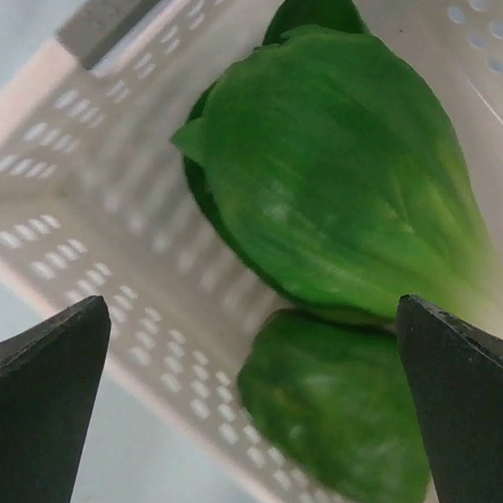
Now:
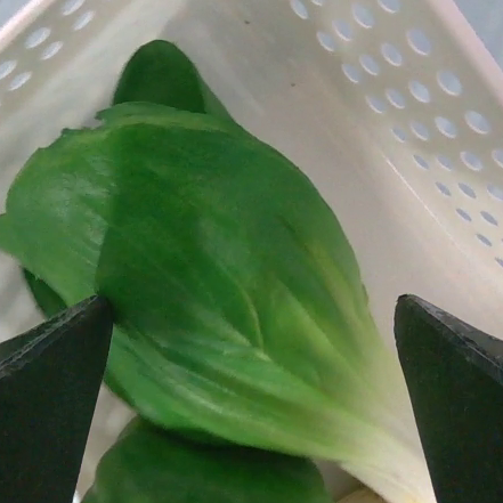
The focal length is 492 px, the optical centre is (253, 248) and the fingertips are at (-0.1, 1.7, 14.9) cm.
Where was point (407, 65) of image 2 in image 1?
out of view
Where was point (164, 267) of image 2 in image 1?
[334, 154]
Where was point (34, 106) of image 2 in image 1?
[199, 47]
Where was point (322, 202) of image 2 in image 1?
[442, 109]
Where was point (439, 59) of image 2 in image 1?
out of view
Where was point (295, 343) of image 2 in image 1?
[431, 219]
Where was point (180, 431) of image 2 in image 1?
[325, 307]
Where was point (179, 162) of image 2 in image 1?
[345, 68]
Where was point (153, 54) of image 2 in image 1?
out of view
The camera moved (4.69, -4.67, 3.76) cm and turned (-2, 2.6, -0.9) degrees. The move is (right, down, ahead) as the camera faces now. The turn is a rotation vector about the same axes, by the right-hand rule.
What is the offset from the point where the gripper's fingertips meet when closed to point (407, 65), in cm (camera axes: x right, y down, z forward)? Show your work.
Same point in image 1: out of view, so can't triangulate
Depth: about 15.0 cm
Right of the camera = (x - centre x) * depth / focal length = (407 - 253) * 15.0 / 492 = 4.7 cm
Down from the camera = (y - centre y) * depth / focal length = (65 - 248) * 15.0 / 492 = -5.6 cm
Offset = (right, down, depth) - fingertips = (4.7, -5.6, 15.0) - (-0.1, 1.7, 14.9) = (4.8, -7.3, 0.1) cm
Between the fingers? no
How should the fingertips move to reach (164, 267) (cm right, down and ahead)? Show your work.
Same point in image 1: (334, 154)
Lens distortion: small
With the camera's turn undone = (334, 154) rotated by (2, -2.6, 0.9) degrees = (313, 138)
Shift in x = 313 - 164 = 149 px
Pixels from centre = 313 - 253 = 60 px
Depth = (focal length * move right - pixels from centre * move ahead) / shift = (492 * 4.69 - 60 * 3.76) / 149 = (2307.48 - 225.6) / 149 = 2081.88 / 149 = 14.0 cm
Right of the camera = (x - centre x) * depth / focal length = (164 - 253) * 14.0 / 492 = -2.5 cm
Down from the camera = (y - centre y) * depth / focal length = (267 - 248) * 14.0 / 492 = 0.5 cm
Offset = (right, down, depth) - fingertips = (-2.5, 0.5, 14.0) - (-0.1, 1.7, 14.9) = (-2.4, -1.2, -0.9) cm
Between the fingers? maybe
